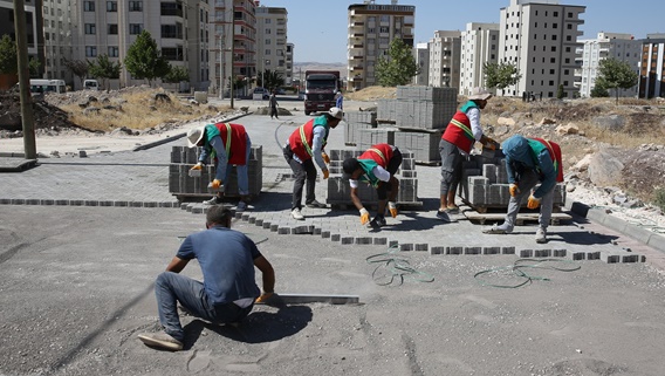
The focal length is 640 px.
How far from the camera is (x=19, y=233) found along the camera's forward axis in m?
9.25

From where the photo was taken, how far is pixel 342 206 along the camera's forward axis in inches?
420

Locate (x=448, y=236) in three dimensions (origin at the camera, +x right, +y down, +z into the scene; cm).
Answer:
(165, 68, 905)

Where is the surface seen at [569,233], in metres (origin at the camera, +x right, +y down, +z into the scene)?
(3.51, 0.68, 9.39)

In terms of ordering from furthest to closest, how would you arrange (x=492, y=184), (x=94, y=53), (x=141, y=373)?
1. (x=94, y=53)
2. (x=492, y=184)
3. (x=141, y=373)

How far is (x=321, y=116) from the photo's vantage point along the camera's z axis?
10297mm

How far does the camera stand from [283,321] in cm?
602

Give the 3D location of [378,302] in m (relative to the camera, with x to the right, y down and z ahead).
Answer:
(0.48, 1.18, 6.59)

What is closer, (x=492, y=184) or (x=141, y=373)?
(x=141, y=373)

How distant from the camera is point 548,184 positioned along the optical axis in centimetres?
860

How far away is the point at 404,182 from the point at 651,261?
3.98 metres

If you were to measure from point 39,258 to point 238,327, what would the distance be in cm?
354

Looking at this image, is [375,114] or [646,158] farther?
[375,114]

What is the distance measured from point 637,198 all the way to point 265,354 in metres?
9.32

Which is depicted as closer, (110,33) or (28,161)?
(28,161)

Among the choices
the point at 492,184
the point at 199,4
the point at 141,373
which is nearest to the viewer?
the point at 141,373

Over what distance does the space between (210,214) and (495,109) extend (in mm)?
40480

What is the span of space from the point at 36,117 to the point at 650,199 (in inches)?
934

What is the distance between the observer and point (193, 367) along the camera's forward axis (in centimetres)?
507

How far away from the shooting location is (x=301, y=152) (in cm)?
1027

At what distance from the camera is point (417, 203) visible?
421 inches

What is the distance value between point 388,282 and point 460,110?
426 cm

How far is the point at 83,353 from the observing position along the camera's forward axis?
5.29m
